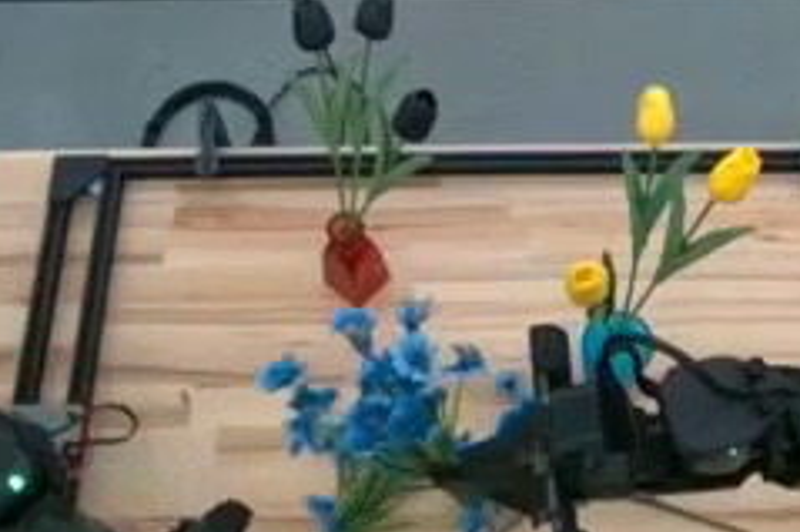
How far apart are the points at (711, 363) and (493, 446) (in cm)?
16.3
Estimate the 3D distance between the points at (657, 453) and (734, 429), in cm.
8.4
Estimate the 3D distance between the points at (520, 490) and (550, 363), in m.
0.090
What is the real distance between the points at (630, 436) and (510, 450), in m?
0.083
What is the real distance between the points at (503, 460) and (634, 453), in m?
0.097
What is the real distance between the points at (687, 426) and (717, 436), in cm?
1.9
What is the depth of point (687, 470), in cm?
69.6
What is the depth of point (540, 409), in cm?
72.0
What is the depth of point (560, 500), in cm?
70.6
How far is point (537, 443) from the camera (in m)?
0.731
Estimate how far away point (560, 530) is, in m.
0.670
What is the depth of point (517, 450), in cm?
72.7
